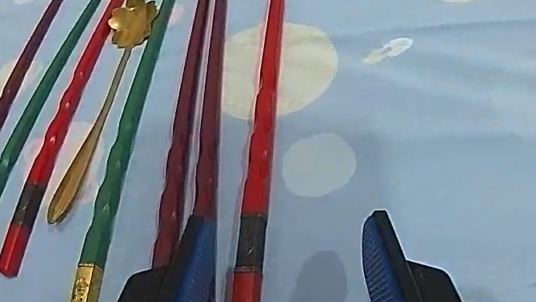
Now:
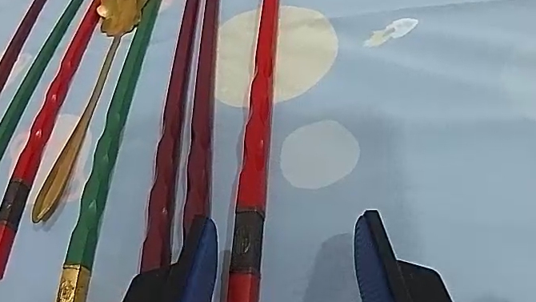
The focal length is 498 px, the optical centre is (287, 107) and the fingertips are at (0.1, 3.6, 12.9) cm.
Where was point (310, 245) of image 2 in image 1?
[307, 248]
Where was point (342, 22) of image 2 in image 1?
[342, 39]
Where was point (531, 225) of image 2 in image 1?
[513, 233]
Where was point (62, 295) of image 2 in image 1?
[76, 292]
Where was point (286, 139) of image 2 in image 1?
[287, 150]
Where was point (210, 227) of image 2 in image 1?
[207, 231]
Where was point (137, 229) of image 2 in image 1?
[148, 231]
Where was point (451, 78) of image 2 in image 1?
[443, 95]
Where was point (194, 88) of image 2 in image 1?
[201, 100]
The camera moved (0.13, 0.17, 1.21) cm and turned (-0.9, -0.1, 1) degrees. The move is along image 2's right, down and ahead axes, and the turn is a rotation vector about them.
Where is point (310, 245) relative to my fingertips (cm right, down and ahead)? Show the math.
In image 1: (307, 248)
Lens distortion: small
Corrected for the turn = (307, 248) rotated by (0.9, 0.1, -1) degrees = (310, 239)
Shift in y = 239 − 245 = -6 px, too small to triangulate
Estimated depth ≈ 13.4 cm
Right of the camera = (x − centre x) × depth / focal length = (310 − 287) × 13.4 / 498 = 0.6 cm
Down from the camera = (y − centre y) × depth / focal length = (245 − 107) × 13.4 / 498 = 3.7 cm
Offset = (right, down, depth) − fingertips = (0.6, 3.7, 13.4) − (0.1, 3.6, 12.9) = (0.5, 0.1, 0.5) cm
Is that point where the fingertips would close? yes
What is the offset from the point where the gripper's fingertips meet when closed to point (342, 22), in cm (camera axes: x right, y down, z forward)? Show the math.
In image 1: (342, 39)
Lens distortion: small
Corrected for the turn = (342, 39) rotated by (0.9, 0.1, -1) degrees = (342, 30)
Shift in y = 30 − 22 = 8 px, too small to triangulate
Estimated depth ≈ 18.4 cm
Right of the camera = (x − centre x) × depth / focal length = (342 − 287) × 18.4 / 498 = 2.0 cm
Down from the camera = (y − centre y) × depth / focal length = (22 − 107) × 18.4 / 498 = -3.1 cm
Offset = (right, down, depth) − fingertips = (2.0, -3.1, 18.4) − (0.1, 3.6, 12.9) = (1.9, -6.7, 5.5) cm
Is that point where the fingertips would close? no
